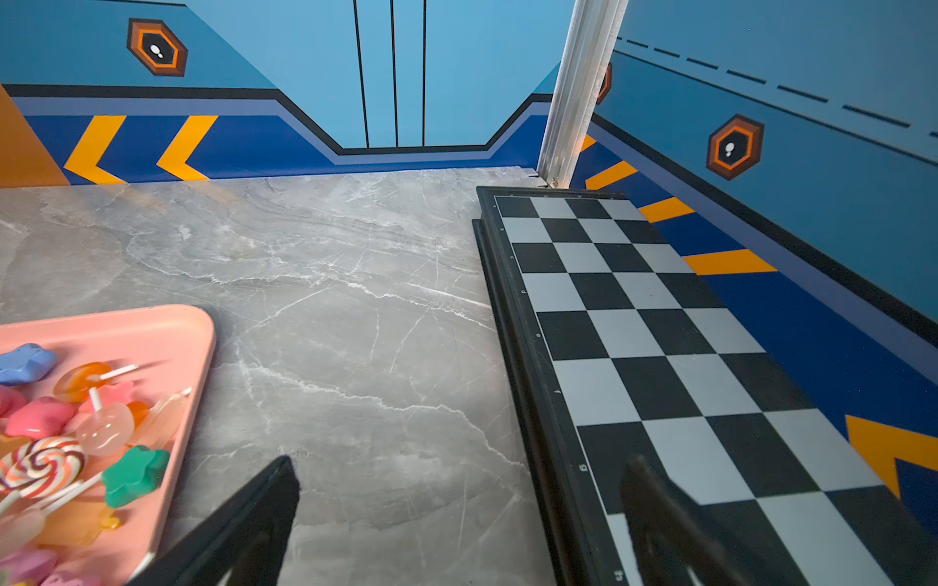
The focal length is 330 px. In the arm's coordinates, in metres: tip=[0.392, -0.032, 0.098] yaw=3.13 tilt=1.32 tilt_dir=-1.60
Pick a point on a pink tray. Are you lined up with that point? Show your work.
Pink tray: at (161, 338)
Spot straight below the gripper: (446, 553)
Error right in the image ≈ -0.189 m
Error up in the image ≈ 0.099 m
Image right, in the arm's axes = (cos(yaw), sin(yaw)) = (cos(3.13), sin(3.13)) = (-1.000, 0.012)
Image up, in the arm's axes = (-sin(yaw), cos(yaw)) = (-0.012, -1.000)
Move = error right * image right + error up * image up = -0.189 * (-1.000, 0.012) + 0.099 * (-0.012, -1.000) = (0.188, -0.101) m
Goal = tip + move = (0.392, -0.032) + (0.188, -0.101) = (0.580, -0.133) m
Length of the move = sqrt(0.188^2 + (-0.101)^2) = 0.213 m
Lined up (within 0.02 m)? 0.213 >= 0.02, so no
